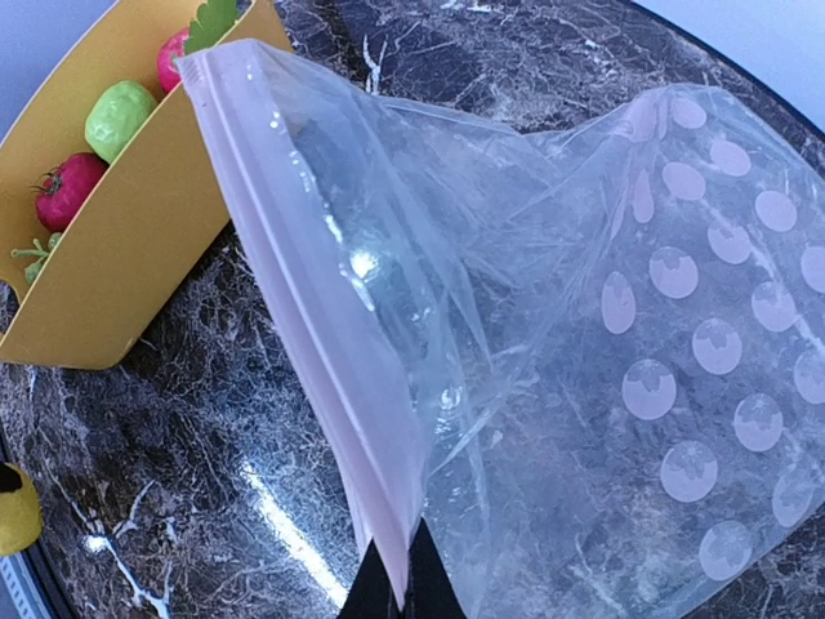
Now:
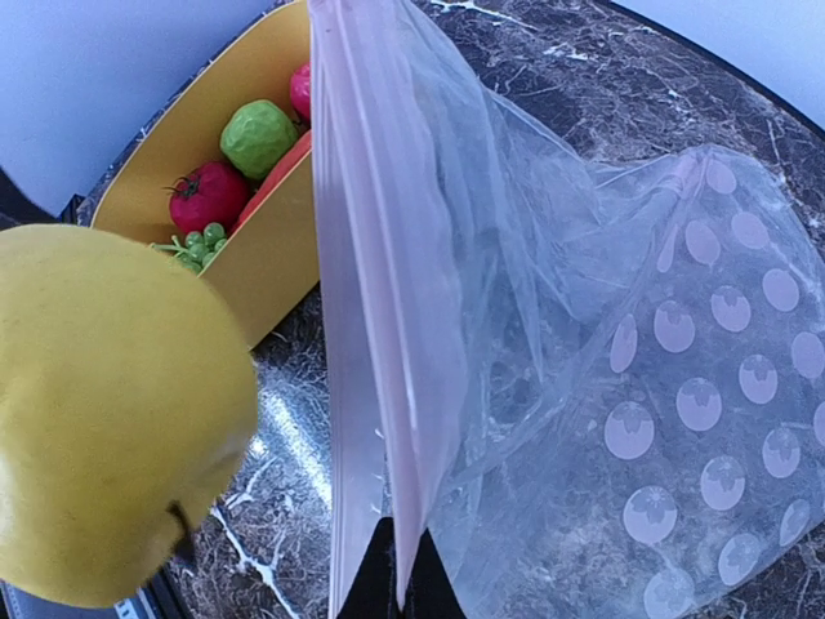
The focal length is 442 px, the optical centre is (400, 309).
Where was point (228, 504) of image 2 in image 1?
[115, 533]
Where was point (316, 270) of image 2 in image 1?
[179, 267]
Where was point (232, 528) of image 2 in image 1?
[122, 558]
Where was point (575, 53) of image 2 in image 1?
[477, 5]
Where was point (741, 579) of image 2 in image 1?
[692, 603]
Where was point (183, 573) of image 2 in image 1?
[86, 606]
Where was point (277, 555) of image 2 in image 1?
[168, 588]
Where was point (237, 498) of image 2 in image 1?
[122, 526]
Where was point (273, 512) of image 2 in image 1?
[157, 542]
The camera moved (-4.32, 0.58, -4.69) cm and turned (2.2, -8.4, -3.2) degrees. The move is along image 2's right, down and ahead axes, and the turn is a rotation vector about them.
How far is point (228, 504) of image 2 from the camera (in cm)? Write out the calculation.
Same point in image 1: (115, 533)
Lens distortion: too large to triangulate
Estimated depth ≈ 33.4 cm
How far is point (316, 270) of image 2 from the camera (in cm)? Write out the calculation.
Same point in image 1: (179, 267)
Lens distortion: too large to triangulate
Estimated depth ≈ 34.1 cm
